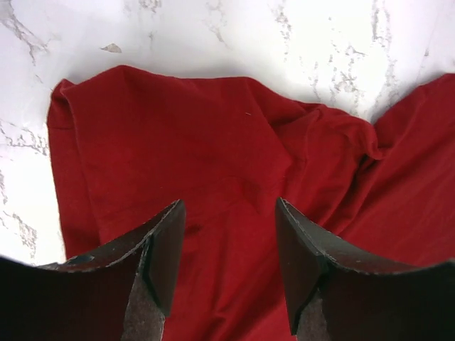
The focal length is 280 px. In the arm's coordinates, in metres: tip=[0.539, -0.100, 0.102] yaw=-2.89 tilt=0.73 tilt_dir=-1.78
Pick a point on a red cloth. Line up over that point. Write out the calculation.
Red cloth: pixel (141, 140)
Where the gripper would land: (192, 173)
Gap right in the picture ≈ -0.037 m
Gap up in the picture ≈ 0.028 m
Picture right, in the arm's axes = (cos(yaw), sin(yaw)) = (cos(-2.89), sin(-2.89)) = (-0.969, -0.249)
Picture up, in the arm's axes = (-sin(yaw), cos(yaw)) = (0.249, -0.969)
Move = gap right · picture right + gap up · picture up = -0.037 · (-0.969, -0.249) + 0.028 · (0.249, -0.969) = (0.043, -0.018) m
Goal = tip + move = (0.539, -0.100) + (0.043, -0.018) = (0.582, -0.118) m
Distance to move = √(0.043² + (-0.018)²) = 0.047 m
Lined up before moving (within 0.02 m)? 0.047 ≥ 0.02, so no
